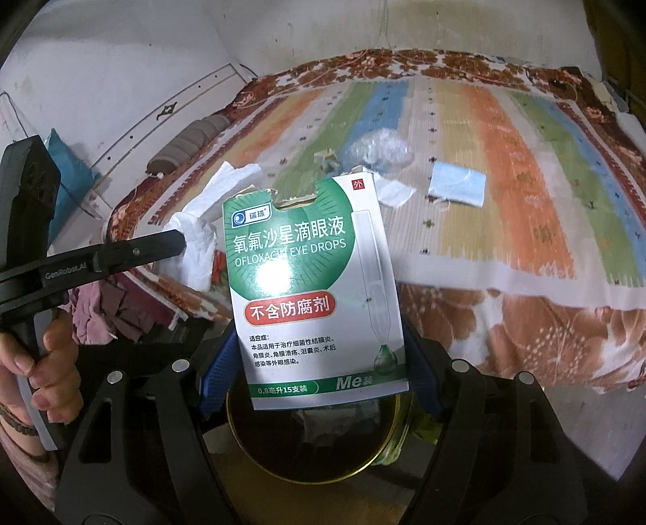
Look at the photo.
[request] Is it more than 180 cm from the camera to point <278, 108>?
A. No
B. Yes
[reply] A. No
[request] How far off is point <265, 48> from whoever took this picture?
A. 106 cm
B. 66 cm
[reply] A. 106 cm
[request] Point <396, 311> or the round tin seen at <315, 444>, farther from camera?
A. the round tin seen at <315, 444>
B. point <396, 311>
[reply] A. the round tin seen at <315, 444>
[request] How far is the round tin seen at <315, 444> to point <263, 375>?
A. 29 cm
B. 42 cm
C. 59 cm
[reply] B. 42 cm
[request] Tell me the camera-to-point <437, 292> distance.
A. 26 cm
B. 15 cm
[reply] A. 26 cm
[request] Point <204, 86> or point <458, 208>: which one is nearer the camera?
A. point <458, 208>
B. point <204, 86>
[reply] A. point <458, 208>
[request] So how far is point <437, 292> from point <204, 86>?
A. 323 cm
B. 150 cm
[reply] B. 150 cm
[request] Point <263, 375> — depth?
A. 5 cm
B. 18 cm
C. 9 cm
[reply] C. 9 cm
